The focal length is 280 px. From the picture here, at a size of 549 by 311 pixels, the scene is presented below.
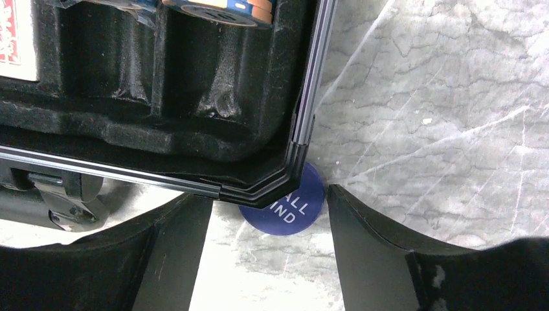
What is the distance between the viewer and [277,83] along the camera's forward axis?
101 mm

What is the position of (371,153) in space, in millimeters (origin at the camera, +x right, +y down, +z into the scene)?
(48, 0, 146)

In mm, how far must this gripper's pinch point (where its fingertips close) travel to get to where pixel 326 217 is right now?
38

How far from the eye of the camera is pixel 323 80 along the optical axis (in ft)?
0.447

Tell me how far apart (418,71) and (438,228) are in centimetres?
8.7

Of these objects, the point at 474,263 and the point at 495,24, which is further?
the point at 495,24

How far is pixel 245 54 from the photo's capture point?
0.124m

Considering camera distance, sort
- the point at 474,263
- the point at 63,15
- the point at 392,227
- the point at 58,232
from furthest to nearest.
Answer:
the point at 58,232
the point at 63,15
the point at 392,227
the point at 474,263

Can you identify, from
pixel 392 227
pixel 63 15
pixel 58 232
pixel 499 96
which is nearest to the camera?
pixel 392 227

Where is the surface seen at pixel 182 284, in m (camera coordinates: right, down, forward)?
(-0.037, 0.050, 0.107)

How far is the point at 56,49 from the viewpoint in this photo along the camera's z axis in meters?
0.114

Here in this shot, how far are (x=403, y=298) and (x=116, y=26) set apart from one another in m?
0.147

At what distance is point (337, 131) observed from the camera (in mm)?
143

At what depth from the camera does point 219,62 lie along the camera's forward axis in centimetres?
12.7

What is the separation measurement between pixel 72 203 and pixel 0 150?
3.6 cm

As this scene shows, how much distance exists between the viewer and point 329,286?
0.173 metres

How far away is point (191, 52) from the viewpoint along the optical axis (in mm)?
120

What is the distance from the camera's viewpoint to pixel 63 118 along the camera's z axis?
0.107 metres

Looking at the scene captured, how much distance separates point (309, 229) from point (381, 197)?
0.144 feet

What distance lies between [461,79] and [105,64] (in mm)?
166

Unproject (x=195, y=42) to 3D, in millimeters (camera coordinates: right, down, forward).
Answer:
(-36, -48, 120)

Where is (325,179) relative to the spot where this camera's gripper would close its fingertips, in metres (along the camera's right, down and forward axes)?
(0.031, -0.005, 0.002)

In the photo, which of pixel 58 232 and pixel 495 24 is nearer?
pixel 495 24

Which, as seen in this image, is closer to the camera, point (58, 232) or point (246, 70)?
point (246, 70)

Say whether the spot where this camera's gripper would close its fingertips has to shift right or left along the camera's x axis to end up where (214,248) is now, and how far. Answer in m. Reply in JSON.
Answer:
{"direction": "left", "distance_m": 0.033}

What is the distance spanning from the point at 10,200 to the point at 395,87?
202 millimetres

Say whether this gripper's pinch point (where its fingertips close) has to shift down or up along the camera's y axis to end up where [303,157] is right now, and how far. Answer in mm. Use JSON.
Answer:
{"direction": "up", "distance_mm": 18}
